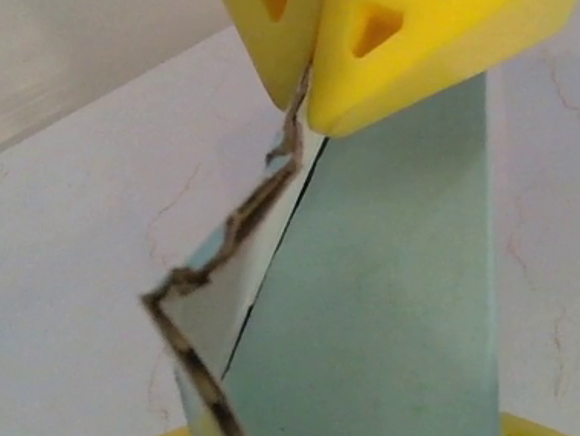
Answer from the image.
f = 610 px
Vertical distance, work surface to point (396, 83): 15.6 cm
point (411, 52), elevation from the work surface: 15.9 cm
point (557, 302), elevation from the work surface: 0.0 cm
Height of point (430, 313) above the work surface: 13.3 cm
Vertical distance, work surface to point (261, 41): 16.2 cm
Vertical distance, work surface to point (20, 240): 0.0 cm
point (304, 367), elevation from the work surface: 13.5 cm
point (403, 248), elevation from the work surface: 13.6 cm
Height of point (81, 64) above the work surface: 2.5 cm
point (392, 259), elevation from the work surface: 13.5 cm
